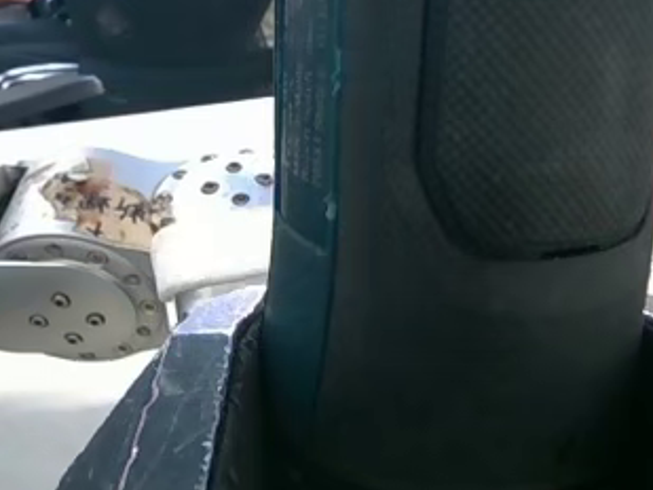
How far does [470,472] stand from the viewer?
7.2 cm

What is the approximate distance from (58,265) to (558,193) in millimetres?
214

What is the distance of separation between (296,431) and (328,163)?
0.026m

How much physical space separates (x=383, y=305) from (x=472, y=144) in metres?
0.015

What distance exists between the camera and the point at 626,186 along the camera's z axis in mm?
66

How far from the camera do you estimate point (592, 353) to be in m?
0.070

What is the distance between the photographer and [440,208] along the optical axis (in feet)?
0.210

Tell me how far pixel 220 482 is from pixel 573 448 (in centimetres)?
3.2

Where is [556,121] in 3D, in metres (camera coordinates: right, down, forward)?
(0.018, -0.009, 0.062)

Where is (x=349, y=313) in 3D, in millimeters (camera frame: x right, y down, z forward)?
(2, 6, 70)

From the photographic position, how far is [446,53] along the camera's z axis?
0.061m

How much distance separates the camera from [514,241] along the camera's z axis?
6.4cm

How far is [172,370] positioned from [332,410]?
0.015m

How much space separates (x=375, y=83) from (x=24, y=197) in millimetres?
221

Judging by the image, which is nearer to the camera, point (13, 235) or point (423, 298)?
point (423, 298)

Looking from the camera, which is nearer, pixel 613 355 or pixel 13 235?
pixel 613 355

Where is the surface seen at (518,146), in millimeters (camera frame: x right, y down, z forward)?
(15, -7, 62)

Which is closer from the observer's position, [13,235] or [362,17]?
[362,17]

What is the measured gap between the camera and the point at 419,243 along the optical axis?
0.214ft

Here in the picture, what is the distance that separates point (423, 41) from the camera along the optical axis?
0.061 meters

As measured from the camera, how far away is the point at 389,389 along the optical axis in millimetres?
70
